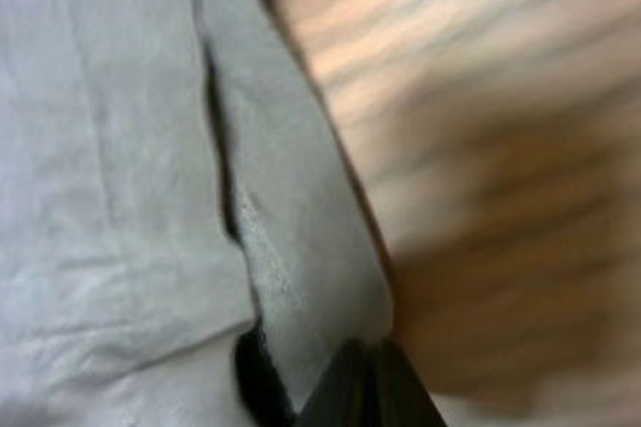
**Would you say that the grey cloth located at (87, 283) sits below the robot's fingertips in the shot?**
No.

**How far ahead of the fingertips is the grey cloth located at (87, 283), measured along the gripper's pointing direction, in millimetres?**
Approximately 29mm.

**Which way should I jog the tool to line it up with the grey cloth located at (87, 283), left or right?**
From what I can see, left.

